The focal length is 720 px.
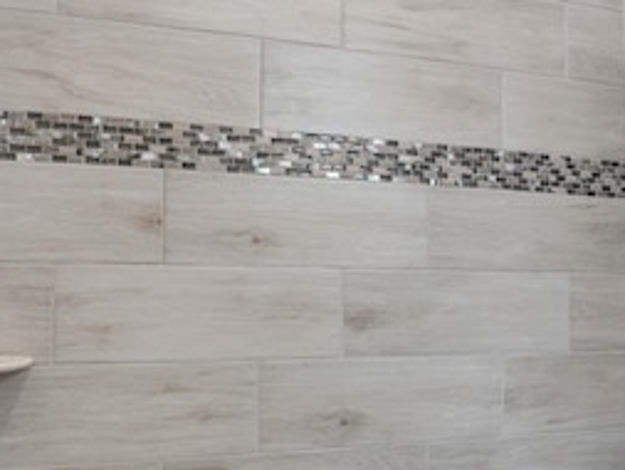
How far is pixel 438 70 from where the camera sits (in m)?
1.62

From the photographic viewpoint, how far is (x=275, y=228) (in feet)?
4.82

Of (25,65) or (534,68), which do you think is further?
(534,68)

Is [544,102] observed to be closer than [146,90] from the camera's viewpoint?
No

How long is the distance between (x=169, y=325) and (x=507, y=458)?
0.80m

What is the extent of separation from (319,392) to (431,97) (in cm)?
68

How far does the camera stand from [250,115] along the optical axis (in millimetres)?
1490

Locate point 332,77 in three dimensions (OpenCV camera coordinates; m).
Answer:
(0.05, -0.32, 1.55)

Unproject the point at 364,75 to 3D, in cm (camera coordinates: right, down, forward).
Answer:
(11, -33, 157)

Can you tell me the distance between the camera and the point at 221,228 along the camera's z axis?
4.72ft

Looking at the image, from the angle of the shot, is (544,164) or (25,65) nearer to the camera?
(25,65)

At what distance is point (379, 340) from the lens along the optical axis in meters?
1.51

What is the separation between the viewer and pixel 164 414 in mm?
1370

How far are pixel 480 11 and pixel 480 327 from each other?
2.32 feet

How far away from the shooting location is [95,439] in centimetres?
134

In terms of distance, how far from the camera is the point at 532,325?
1.62 m

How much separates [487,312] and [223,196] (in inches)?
24.9

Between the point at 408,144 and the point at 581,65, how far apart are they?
503 millimetres

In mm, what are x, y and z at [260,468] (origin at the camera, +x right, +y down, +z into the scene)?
(-101, 469, 1409)

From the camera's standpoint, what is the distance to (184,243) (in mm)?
1416

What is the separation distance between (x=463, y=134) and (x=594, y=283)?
0.48m
